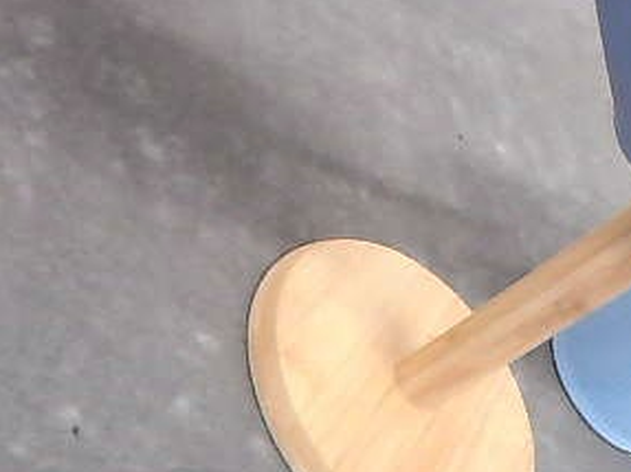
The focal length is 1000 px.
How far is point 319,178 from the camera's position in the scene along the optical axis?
483 millimetres

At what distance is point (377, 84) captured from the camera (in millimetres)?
571

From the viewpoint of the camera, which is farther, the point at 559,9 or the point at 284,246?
the point at 559,9

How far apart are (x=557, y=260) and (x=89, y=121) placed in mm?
191

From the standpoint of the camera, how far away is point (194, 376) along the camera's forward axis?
0.363 m

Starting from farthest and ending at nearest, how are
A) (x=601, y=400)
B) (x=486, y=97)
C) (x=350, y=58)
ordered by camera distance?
(x=486, y=97) → (x=350, y=58) → (x=601, y=400)

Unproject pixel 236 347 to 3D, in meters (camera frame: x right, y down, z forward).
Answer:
(-0.030, 0.043, 0.384)

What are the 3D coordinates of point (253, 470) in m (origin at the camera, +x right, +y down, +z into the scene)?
(-0.022, 0.084, 0.355)

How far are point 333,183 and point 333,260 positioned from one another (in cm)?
6.7

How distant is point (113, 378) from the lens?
0.340m

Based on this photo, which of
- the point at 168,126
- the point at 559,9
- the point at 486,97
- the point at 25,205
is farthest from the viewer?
the point at 559,9

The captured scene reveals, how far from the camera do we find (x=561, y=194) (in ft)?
2.119

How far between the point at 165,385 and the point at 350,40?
0.953 ft

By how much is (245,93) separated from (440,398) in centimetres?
17.6

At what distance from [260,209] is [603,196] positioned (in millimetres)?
334

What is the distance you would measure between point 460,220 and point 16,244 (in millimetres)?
269

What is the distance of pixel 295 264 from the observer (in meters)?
0.415

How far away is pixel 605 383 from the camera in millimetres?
504

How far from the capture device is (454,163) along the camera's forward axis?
578 millimetres

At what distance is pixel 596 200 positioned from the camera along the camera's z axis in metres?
0.675

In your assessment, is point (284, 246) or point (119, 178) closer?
point (119, 178)

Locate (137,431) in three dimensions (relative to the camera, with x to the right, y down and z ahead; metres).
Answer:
(-0.059, 0.065, 0.334)

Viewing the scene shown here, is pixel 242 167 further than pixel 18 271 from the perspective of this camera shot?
Yes
